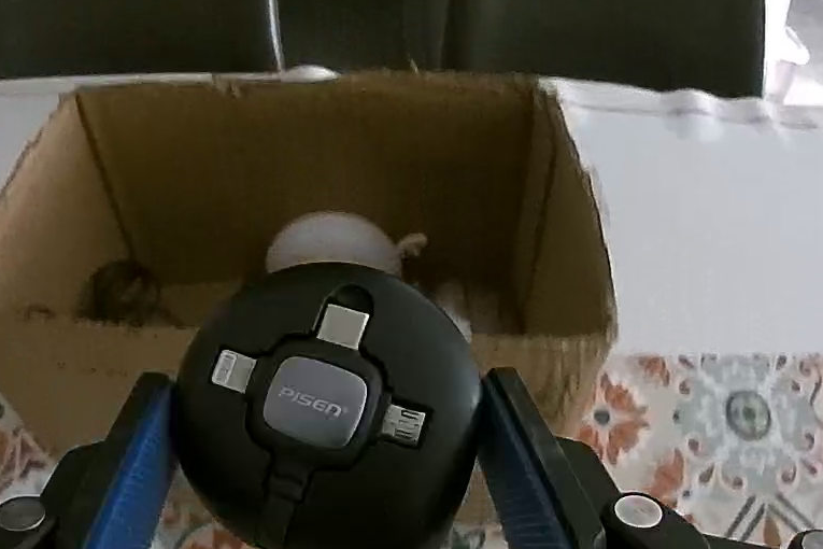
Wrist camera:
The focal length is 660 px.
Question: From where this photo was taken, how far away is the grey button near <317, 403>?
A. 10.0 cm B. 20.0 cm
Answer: A

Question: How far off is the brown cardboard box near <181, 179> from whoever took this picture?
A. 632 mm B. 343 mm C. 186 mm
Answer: B

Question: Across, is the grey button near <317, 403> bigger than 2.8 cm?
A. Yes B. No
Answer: B

